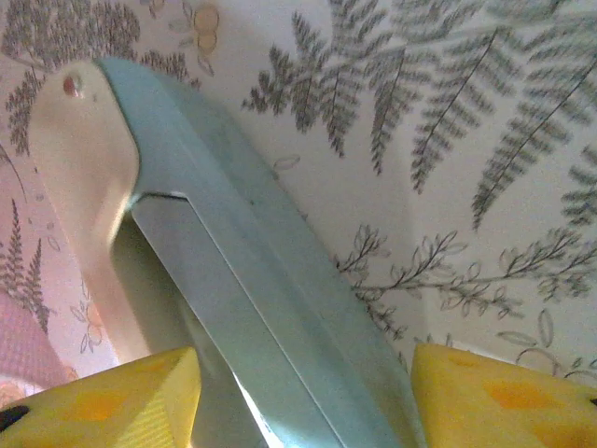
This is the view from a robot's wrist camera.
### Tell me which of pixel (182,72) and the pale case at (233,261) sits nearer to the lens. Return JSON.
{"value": "pale case at (233,261)"}

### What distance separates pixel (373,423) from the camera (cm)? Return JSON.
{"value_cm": 8.4}

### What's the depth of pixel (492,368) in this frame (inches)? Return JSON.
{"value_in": 2.9}

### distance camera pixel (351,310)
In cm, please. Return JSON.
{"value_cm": 10.5}

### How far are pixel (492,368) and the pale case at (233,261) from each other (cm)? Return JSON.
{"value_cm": 6.1}

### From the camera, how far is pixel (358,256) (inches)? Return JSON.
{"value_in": 4.4}

